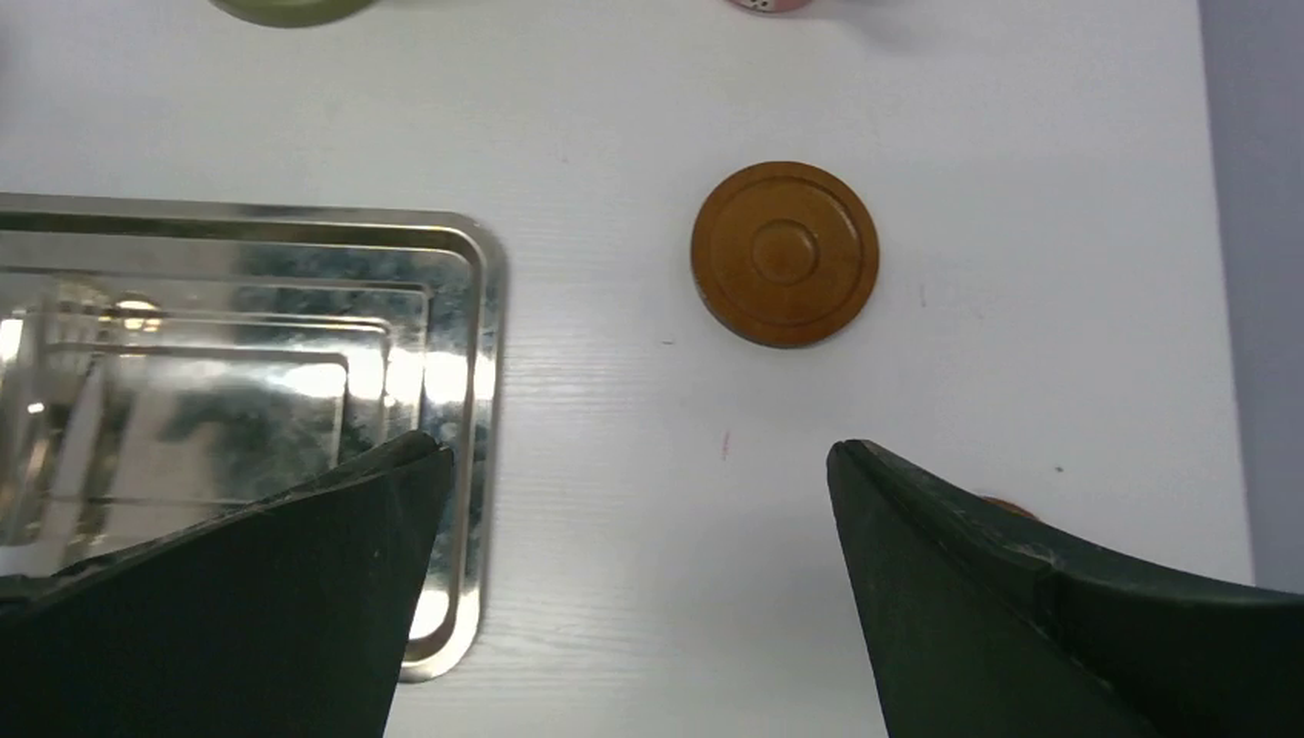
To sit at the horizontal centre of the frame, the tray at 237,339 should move right.
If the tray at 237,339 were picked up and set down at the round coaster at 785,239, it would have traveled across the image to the right.
